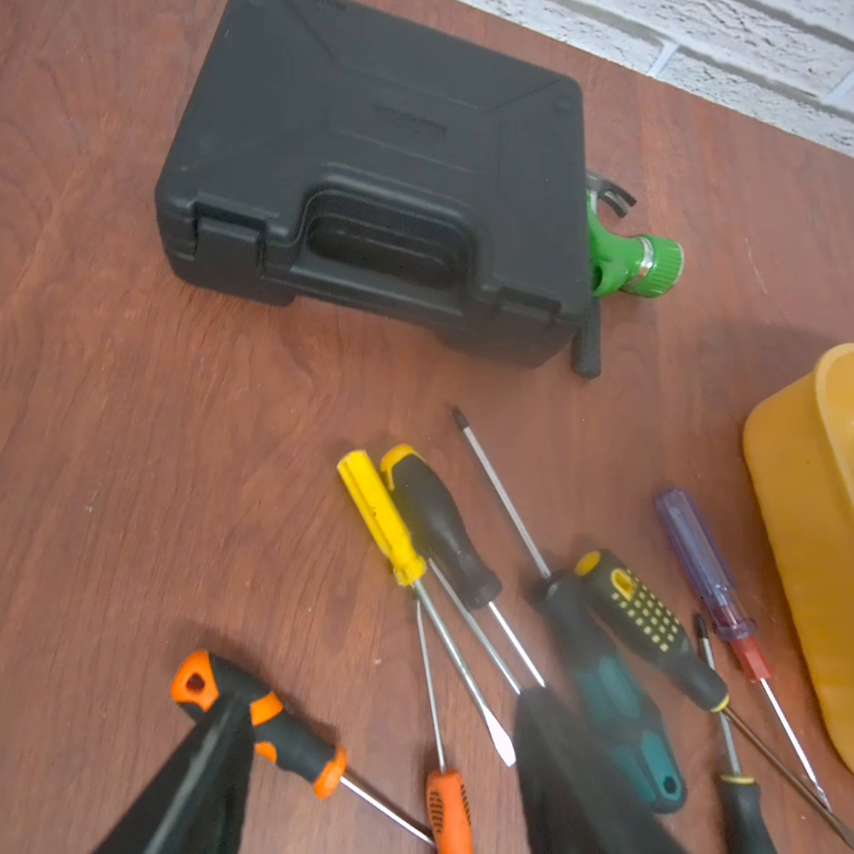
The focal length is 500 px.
**Question:** How far are the tips of the gripper jaws from the black tool case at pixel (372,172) in cm?
**Answer:** 24.8

**Question:** Which way, and how far, should the hand shift sideways to be centered on the orange-and-black rubber-handled screwdriver at pixel (303,754) in cm? Count right as positive.
**Answer:** -3.6

**Question:** I'd like to know the vertical offset, gripper frame, from my fingers' line to the orange-and-black rubber-handled screwdriver at pixel (303,754). (Unit: cm) Positive means up.
**Answer:** -12.6

**Question:** Looking down the gripper's axis, how far ahead of the tips is the orange-and-black rubber-handled screwdriver at pixel (303,754) in cm?
**Answer:** 6.7

